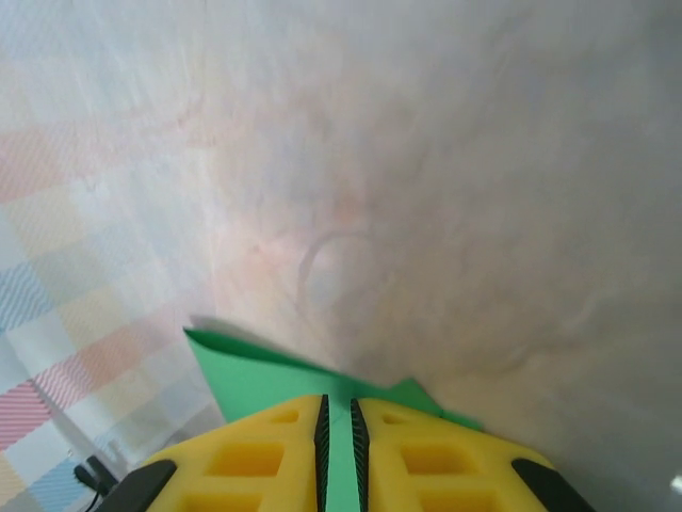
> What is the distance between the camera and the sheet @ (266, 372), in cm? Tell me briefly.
11.0 centimetres, roughly.
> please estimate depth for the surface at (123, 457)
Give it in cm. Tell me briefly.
The camera is 37.8 centimetres from the surface at (123, 457).
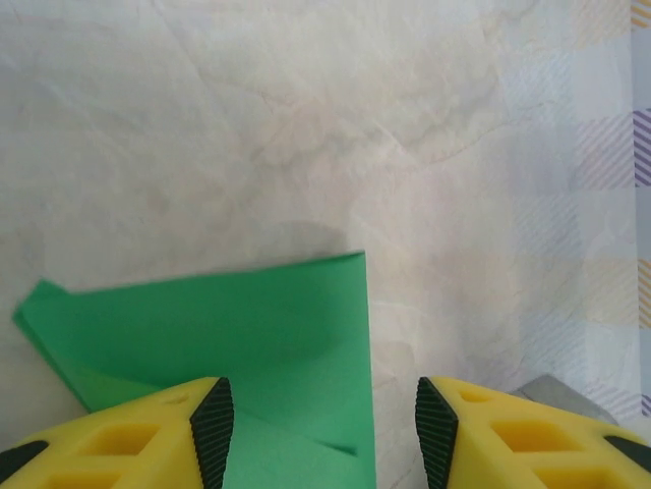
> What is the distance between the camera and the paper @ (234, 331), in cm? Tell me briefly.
10.1 centimetres, roughly.
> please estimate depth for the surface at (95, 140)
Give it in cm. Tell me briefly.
The camera is 7.9 centimetres from the surface at (95, 140).
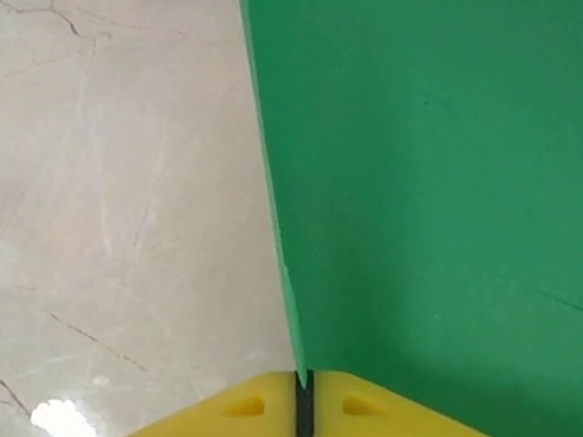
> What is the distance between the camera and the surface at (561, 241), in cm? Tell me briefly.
10.0 centimetres, roughly.
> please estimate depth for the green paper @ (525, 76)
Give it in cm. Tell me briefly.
The camera is 10.7 centimetres from the green paper @ (525, 76).
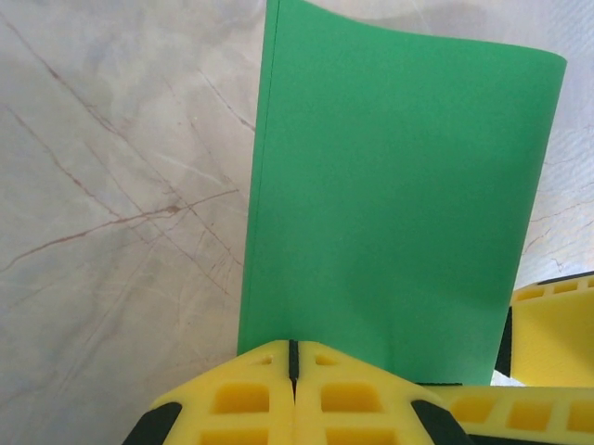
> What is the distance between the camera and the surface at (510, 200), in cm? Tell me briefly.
13.9 centimetres, roughly.
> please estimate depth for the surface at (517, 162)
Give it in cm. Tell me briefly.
The camera is 13.7 centimetres from the surface at (517, 162).
